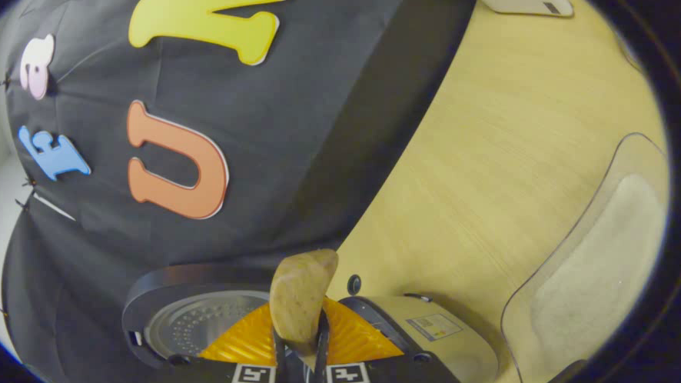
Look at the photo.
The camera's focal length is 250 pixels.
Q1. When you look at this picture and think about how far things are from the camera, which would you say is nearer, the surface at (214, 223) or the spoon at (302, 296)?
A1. the spoon at (302, 296)

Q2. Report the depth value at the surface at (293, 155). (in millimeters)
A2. approx. 552 mm

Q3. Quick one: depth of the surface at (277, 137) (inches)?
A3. approx. 20.3 in

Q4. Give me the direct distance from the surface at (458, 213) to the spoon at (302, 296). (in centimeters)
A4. approx. 36.3 cm

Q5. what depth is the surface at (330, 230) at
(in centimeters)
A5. approx. 77.7 cm

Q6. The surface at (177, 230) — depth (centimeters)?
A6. approx. 66.1 cm

